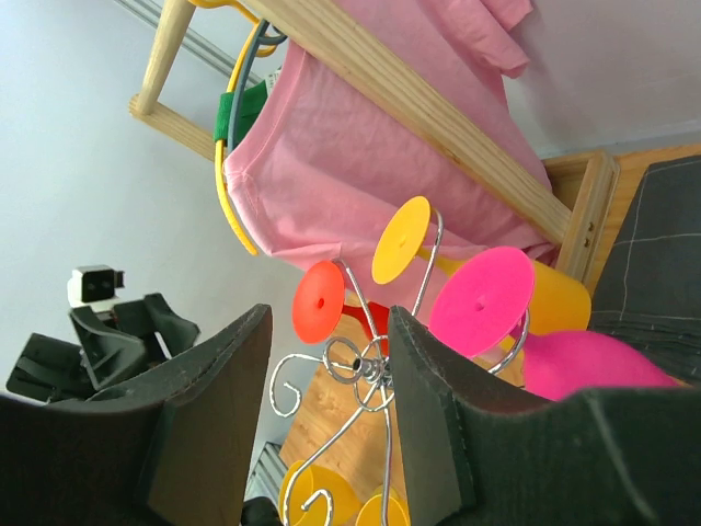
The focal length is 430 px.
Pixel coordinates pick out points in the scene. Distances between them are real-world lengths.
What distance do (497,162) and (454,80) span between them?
0.360ft

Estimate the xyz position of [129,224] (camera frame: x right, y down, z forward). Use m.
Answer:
(-0.434, -0.071, 0.845)

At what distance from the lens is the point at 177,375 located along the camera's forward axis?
0.086m

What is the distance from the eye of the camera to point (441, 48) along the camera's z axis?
478mm

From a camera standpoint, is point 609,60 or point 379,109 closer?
point 379,109

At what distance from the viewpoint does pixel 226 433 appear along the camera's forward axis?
9.5 cm

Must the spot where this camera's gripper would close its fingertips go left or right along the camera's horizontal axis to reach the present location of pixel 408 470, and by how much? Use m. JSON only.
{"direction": "right", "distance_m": 0.022}

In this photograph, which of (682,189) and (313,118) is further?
(682,189)

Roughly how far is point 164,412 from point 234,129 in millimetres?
341

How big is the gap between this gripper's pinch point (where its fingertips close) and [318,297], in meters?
0.242

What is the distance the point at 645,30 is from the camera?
45.0 cm

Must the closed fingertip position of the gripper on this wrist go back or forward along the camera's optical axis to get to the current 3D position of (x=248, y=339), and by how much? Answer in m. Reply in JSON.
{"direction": "back", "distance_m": 0.034}

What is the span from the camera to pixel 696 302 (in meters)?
0.432

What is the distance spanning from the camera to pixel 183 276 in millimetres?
904

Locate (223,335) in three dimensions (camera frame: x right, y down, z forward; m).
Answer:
(-0.033, 0.020, 0.113)

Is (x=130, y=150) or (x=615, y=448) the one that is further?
(x=130, y=150)

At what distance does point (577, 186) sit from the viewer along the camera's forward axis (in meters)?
0.600

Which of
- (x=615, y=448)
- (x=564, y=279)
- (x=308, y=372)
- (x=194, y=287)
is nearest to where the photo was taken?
(x=615, y=448)

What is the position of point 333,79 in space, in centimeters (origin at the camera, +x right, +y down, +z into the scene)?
(-1.3, -17.1, 40.2)

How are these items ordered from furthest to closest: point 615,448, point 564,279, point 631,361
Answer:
point 564,279
point 631,361
point 615,448

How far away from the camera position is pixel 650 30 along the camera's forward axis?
0.448 meters

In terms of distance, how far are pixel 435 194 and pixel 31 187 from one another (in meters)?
0.726

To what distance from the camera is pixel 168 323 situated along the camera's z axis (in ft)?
1.689

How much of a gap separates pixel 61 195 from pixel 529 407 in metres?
0.935

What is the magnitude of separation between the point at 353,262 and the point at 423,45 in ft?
0.844

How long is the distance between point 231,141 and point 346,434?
631mm

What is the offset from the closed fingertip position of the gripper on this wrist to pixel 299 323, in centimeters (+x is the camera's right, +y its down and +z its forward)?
(-3.8, 4.0, 24.8)
